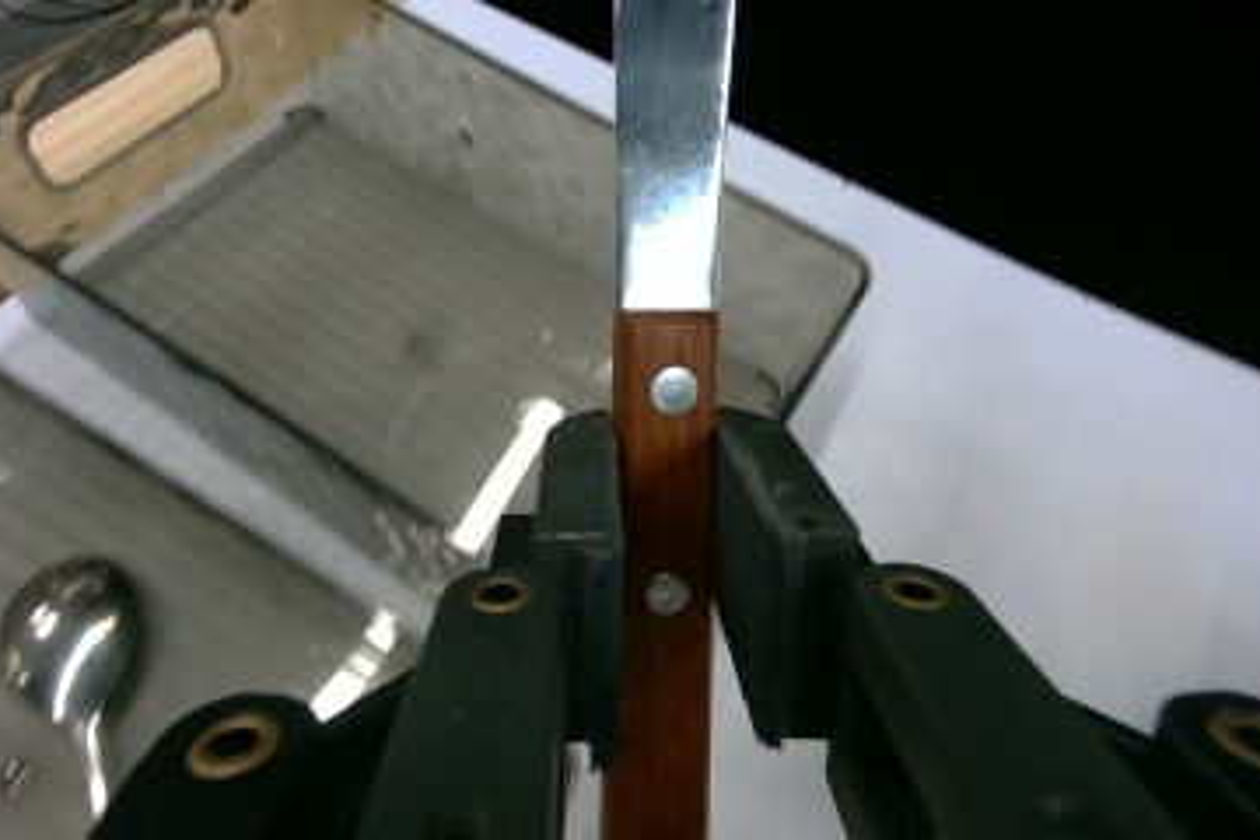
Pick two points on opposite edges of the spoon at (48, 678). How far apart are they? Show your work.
Real size ≈ 3.2 cm
Edge pixels: (2, 669), (112, 691)
Size in pixels = √((112 - 2)² + (691 - 669)²) = 112 px
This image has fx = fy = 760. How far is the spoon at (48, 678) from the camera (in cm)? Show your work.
Distance = focal length × real size / size in pixels = 760 × 3.2 / 112 = 21.7 cm
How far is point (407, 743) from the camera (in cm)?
5.0
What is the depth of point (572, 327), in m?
0.310
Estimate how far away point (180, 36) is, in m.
0.278
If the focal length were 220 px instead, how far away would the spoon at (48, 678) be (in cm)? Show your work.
Distance = focal length × real size / size in pixels = 220 × 3.2 / 112 = 6.3 cm
